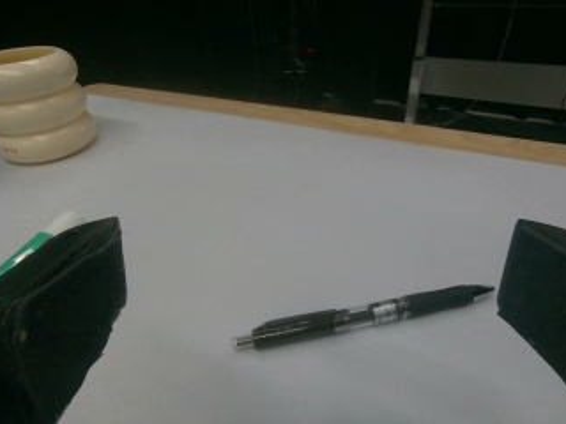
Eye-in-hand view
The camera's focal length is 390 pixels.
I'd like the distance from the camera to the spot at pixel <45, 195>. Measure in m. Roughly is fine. 0.34 m
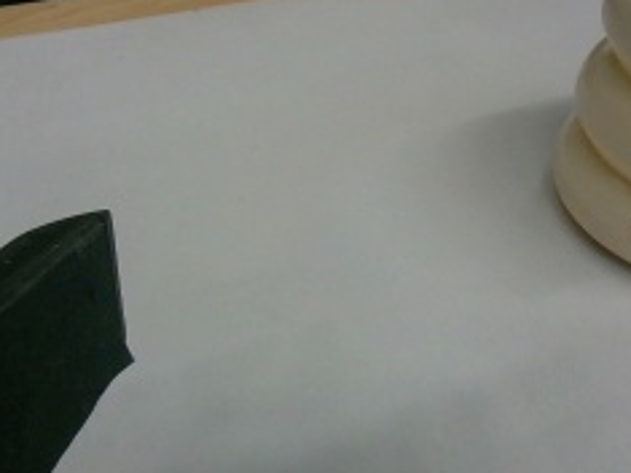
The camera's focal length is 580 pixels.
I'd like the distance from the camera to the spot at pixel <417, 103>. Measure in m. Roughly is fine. 0.29 m
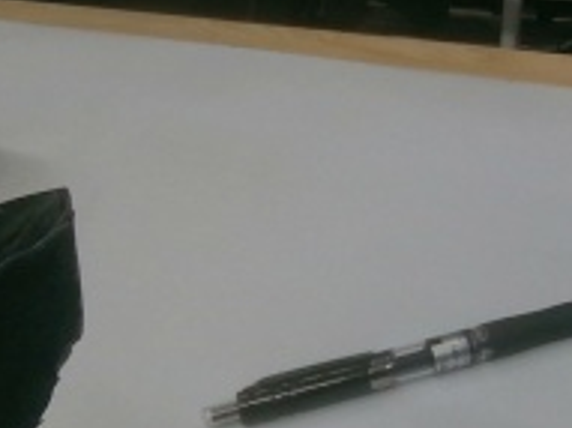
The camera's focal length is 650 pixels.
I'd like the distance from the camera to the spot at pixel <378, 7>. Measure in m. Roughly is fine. 2.00 m
